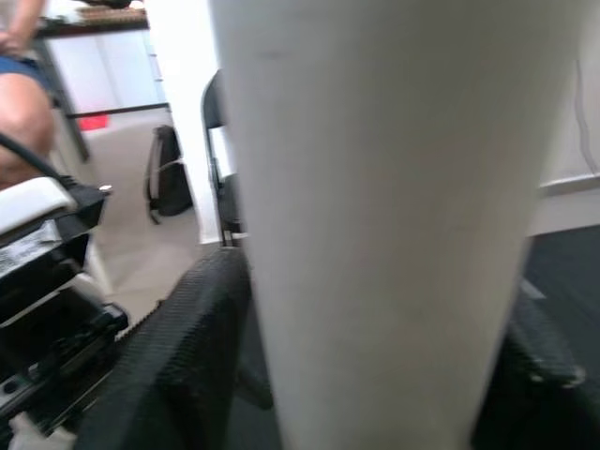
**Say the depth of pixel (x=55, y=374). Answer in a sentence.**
It's about 16 cm away.

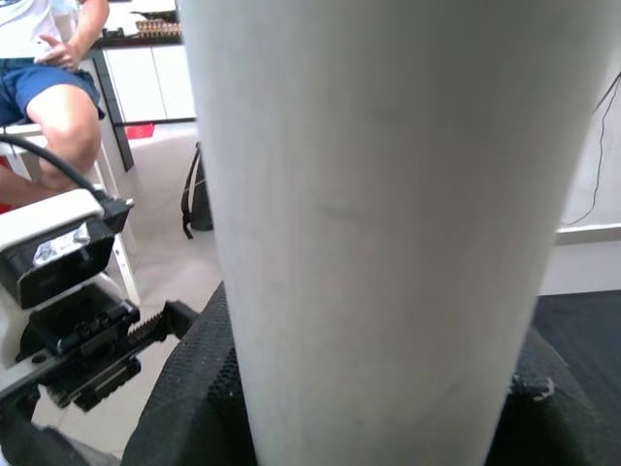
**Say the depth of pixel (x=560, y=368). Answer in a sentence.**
It's about 6 cm away.

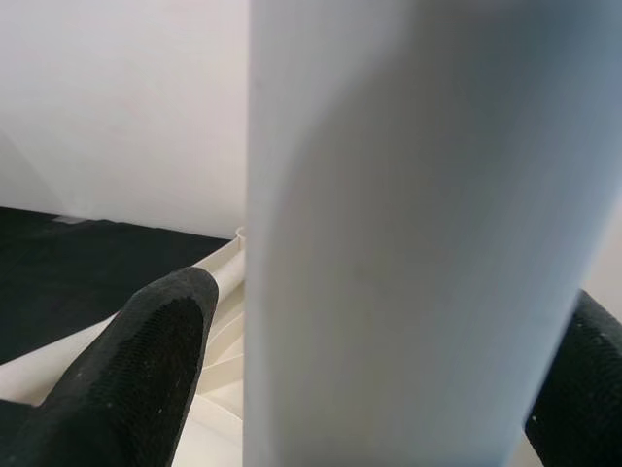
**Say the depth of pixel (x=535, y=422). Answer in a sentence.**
It's about 7 cm away.

